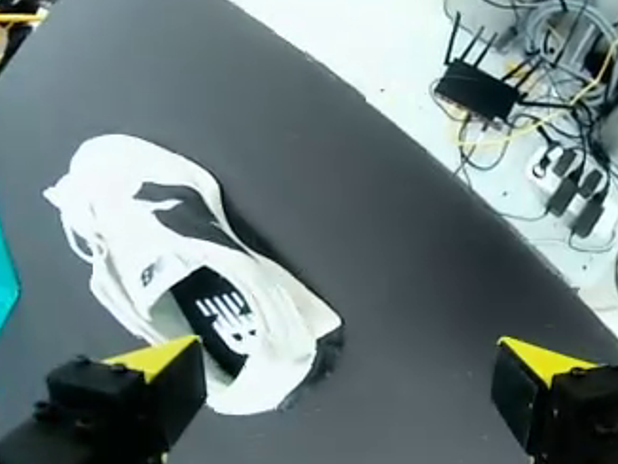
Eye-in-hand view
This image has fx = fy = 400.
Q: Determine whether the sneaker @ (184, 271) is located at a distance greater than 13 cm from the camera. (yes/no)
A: yes
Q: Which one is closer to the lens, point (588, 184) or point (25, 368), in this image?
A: point (25, 368)
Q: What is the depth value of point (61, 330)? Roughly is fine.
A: 36 cm
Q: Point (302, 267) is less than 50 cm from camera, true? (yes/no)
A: yes
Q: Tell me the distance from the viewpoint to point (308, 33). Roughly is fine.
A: 123 cm
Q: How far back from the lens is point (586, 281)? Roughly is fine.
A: 82 cm
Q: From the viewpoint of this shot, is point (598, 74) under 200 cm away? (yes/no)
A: yes
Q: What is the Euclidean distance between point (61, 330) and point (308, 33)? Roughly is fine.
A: 119 cm
